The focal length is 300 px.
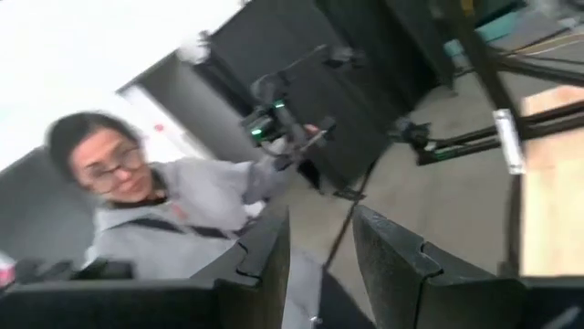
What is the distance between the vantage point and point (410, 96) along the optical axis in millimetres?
2906

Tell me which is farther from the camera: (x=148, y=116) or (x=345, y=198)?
(x=148, y=116)

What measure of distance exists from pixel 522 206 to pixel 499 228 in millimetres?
1099

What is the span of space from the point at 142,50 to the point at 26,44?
91.8 centimetres

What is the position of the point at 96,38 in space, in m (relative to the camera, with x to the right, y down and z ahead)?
(-1.949, -1.218, 2.819)

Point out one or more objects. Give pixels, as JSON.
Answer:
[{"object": "person", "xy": [156, 206]}]

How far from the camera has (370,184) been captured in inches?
102.45

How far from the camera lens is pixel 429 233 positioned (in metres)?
1.778

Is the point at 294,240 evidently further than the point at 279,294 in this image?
Yes

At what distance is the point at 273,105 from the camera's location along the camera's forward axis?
684 mm

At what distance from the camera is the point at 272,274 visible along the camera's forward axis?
2.70 inches

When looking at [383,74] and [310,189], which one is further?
[310,189]

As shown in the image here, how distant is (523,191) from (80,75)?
3.478m

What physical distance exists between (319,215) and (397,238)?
277.1cm

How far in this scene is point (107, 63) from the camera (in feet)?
9.454

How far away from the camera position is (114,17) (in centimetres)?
286.5

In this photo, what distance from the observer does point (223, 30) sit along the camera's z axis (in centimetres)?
213.9

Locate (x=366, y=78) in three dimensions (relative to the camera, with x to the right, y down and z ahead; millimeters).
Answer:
(186, -237, 804)
